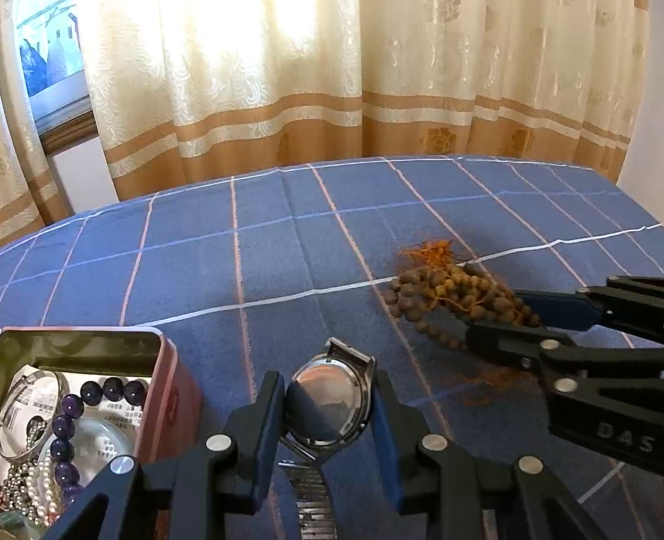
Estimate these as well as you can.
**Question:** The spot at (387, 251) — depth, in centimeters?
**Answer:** 24.9 cm.

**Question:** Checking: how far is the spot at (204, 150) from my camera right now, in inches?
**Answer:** 22.7 in.

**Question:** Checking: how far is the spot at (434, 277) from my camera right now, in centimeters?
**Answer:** 16.2 cm.

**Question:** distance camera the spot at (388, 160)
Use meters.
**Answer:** 0.374 m.

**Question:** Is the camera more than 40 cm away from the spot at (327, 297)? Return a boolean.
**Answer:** False

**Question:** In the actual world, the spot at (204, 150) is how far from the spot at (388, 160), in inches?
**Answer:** 15.3 in.

